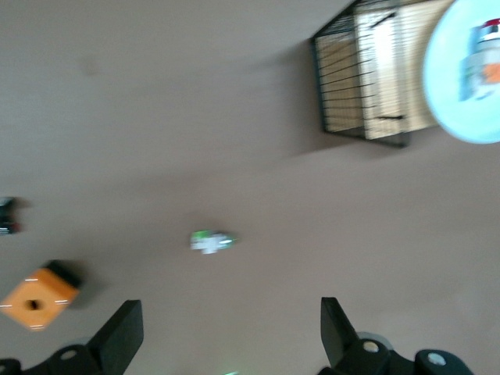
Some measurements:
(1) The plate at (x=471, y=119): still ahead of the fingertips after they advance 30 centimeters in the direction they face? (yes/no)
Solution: No
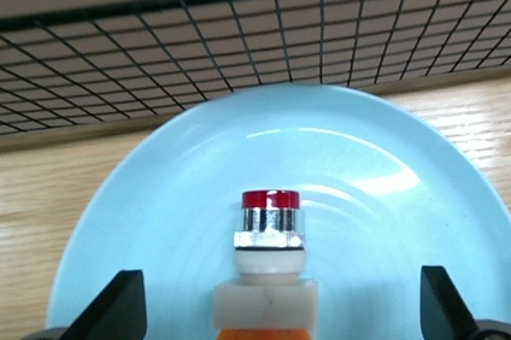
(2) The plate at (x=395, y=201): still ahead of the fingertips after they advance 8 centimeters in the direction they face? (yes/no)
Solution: No
